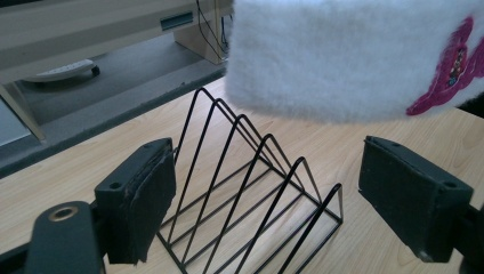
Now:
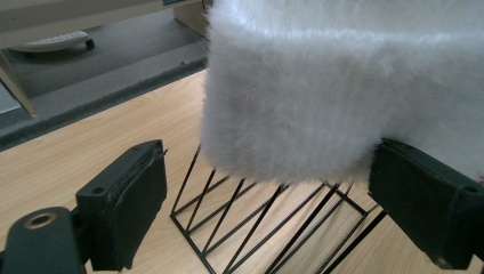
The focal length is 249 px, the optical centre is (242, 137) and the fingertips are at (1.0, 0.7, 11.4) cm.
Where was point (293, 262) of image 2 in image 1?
[268, 270]
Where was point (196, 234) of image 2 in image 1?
[178, 247]
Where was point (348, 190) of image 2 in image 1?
[325, 198]
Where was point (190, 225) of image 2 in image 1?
[170, 239]
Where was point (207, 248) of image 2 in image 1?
[184, 260]
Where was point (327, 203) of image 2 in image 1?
[303, 212]
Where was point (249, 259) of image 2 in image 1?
[226, 268]
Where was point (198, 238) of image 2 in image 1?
[178, 250]
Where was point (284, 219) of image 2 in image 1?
[262, 229]
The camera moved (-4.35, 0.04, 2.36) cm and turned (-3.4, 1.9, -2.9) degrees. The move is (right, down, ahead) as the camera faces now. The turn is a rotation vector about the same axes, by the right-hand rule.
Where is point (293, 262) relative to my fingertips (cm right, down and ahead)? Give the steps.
Same point in image 1: (268, 270)
Lens distortion: small
With the camera's turn undone = (268, 270) rotated by (3.4, -1.9, 2.9) degrees = (253, 252)
Disparity in x = 253 - 293 = -40 px
Pixels from centre = 253 - 242 = 11 px
Depth = (focal length * move right - pixels from centre * move ahead) / disparity = (249 * (-4.35) - 11 * 2.36) / (-40) = (-1083.15 - 25.96) / (-40) = -1109.11 / (-40) = 27.7 cm
Right of the camera ≈ 5.8 cm
Down from the camera ≈ 14.0 cm
From the fingertips = (right, down, depth) - fingertips = (5.8, 14.0, 27.7) - (1.0, 0.7, 11.4) = (4.8, 13.3, 16.3) cm
Between the fingers? no
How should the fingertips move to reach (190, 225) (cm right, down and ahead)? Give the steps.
Same point in image 1: (170, 239)
Lens distortion: small
With the camera's turn undone = (170, 239) rotated by (3.4, -1.9, 2.9) degrees = (158, 219)
Disparity in x = 158 - 190 = -32 px
Pixels from centre = 158 - 242 = -84 px
Depth = (focal length * move right - pixels from centre * move ahead) / disparity = (249 * (-4.35) - (-84) * 2.36) / (-32) = (-1083.15 - (-198.24)) / (-32) = -884.91 / (-32) = 27.7 cm
Right of the camera = (x - centre x) * depth / focal length = (190 - 242) * 27.7 / 249 = -5.8 cm
Down from the camera = (y - centre y) * depth / focal length = (225 - 137) * 27.7 / 249 = 9.8 cm
From the fingertips = (right, down, depth) - fingertips = (-5.8, 9.8, 27.7) - (1.0, 0.7, 11.4) = (-6.8, 9.1, 16.3) cm
Between the fingers? no
